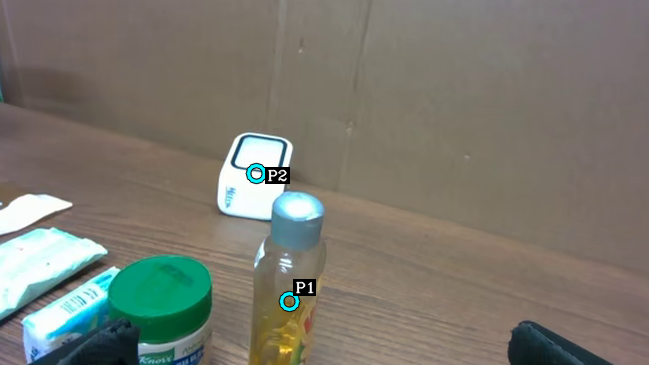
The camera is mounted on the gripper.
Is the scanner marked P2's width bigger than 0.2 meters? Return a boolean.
false

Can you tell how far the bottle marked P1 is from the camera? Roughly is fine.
approx. 0.23 meters

